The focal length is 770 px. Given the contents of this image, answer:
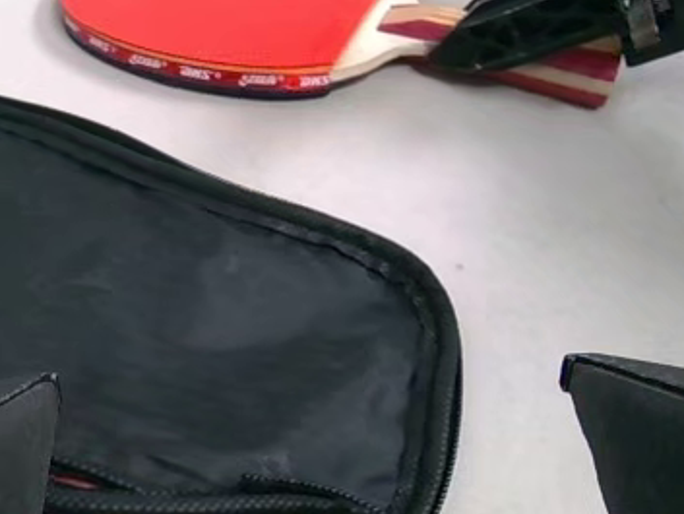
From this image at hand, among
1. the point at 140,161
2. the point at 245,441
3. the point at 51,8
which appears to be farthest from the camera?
the point at 51,8

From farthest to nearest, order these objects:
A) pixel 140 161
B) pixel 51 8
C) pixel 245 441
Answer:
pixel 51 8
pixel 140 161
pixel 245 441

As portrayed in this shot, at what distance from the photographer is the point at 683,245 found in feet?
0.939

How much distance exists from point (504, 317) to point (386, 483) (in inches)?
3.25

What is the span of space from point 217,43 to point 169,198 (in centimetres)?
10.0

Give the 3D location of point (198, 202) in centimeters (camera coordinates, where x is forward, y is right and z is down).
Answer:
(24.6, -4.7, -1.8)

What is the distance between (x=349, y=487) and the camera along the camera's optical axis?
0.179 m

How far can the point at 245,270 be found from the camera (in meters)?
0.229

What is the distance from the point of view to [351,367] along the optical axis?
0.209 metres

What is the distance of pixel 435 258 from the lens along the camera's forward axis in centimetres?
26.0

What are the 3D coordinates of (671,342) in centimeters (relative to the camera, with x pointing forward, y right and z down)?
(24.9, 10.1, 2.7)

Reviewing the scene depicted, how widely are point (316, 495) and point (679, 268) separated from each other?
17.4 centimetres

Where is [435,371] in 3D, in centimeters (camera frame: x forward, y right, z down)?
(21.0, 2.5, 3.1)

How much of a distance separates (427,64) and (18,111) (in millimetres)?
178

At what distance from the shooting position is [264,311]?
0.219m

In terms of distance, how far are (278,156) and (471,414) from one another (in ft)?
0.405

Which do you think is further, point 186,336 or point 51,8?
point 51,8

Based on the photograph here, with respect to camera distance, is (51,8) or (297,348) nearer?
(297,348)

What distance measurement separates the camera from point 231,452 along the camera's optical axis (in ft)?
0.596

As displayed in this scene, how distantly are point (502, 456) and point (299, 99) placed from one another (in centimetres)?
17.2

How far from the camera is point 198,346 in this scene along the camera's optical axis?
205 millimetres

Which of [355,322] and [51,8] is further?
[51,8]

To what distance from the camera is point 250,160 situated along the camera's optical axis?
0.929 ft
